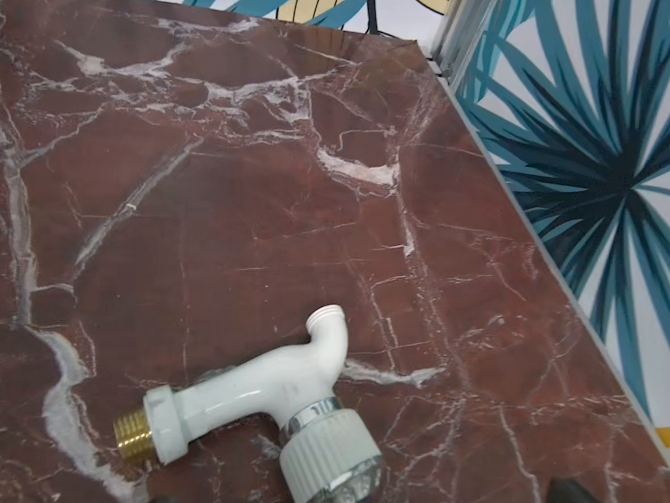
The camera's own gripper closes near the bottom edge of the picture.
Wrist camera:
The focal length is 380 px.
the white tap fitting sideways distance from gripper	3.6cm left
forward distance from the fingertips along the gripper's axis to the white tap fitting	6.7cm
